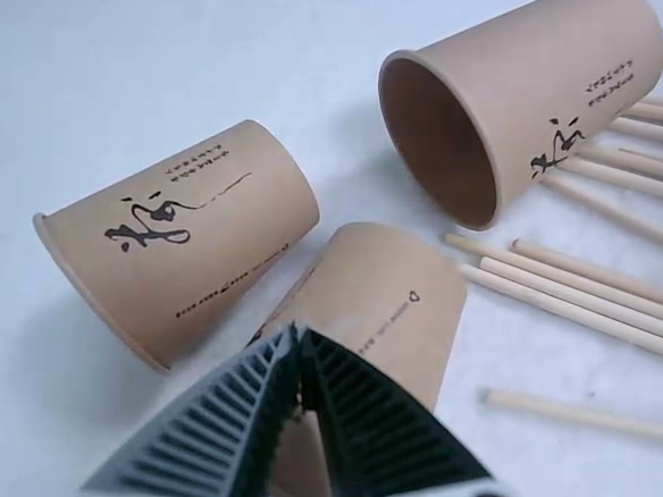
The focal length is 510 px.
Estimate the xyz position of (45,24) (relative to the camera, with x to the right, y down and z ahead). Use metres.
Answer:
(-0.198, -0.155, 0.353)

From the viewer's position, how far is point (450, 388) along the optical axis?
0.190 m

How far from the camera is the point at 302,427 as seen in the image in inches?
4.92

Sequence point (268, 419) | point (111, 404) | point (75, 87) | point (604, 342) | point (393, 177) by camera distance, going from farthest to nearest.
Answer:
point (75, 87) → point (393, 177) → point (111, 404) → point (604, 342) → point (268, 419)

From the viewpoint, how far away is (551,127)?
6.94 inches

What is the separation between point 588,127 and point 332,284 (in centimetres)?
11.2

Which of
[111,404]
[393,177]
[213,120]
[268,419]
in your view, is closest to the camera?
[268,419]

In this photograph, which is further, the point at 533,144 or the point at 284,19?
the point at 284,19

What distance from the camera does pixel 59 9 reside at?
359mm

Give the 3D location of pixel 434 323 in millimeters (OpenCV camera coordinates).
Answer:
(31, 23, 156)

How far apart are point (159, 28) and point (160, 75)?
1.72 inches

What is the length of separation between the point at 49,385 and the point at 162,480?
0.171 m

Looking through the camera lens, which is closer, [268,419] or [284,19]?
[268,419]

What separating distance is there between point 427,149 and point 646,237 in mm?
94

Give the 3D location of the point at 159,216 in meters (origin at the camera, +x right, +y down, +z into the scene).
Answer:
(-0.059, -0.011, 0.175)

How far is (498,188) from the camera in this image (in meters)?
0.174

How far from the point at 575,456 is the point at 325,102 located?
0.194m

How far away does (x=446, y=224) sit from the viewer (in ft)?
0.729

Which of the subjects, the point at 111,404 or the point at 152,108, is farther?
the point at 152,108

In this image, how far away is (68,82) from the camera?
1.045ft

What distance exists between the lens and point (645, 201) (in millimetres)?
209

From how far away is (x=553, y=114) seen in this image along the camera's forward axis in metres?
0.176

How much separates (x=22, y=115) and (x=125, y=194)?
188 mm
